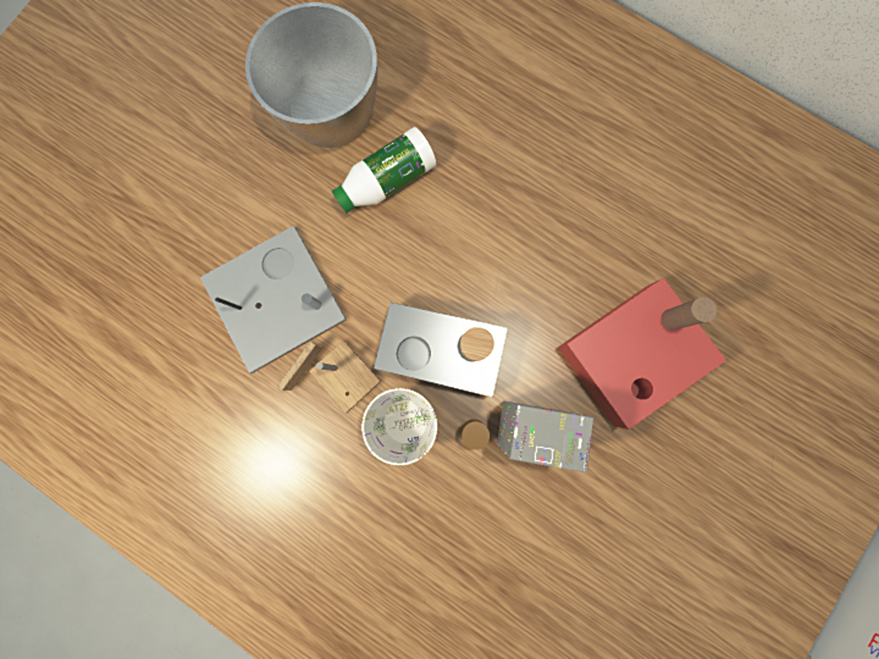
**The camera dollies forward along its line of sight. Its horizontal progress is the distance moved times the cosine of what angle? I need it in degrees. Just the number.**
83

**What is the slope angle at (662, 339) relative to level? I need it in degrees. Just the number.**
0

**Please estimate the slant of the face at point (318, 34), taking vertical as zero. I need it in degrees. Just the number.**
12

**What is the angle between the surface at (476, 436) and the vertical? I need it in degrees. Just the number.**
90

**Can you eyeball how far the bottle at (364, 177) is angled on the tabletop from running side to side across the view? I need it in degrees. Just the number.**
34

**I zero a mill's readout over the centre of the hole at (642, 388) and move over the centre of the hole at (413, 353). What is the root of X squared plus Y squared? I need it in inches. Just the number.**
10

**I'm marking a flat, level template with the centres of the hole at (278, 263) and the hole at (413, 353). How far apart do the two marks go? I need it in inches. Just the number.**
8

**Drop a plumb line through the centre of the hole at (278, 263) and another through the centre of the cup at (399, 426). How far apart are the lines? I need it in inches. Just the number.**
9

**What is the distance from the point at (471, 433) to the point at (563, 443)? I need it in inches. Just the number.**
4

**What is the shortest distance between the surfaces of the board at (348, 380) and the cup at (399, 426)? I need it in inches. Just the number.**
1

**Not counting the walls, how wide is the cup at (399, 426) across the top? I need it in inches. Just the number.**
3

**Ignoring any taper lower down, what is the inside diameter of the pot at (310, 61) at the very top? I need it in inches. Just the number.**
5

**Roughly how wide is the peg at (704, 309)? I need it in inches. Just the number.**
1

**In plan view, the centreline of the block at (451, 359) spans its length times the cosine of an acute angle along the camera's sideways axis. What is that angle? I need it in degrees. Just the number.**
13

